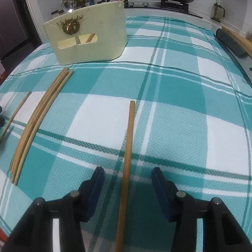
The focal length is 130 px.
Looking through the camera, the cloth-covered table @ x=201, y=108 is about 15.5 cm away.
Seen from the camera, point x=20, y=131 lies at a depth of 16.4 cm.
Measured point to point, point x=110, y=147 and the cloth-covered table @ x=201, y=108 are 13.4 cm apart.
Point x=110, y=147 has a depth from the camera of 13.9 cm.
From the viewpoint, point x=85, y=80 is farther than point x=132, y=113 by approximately 4.8 cm.
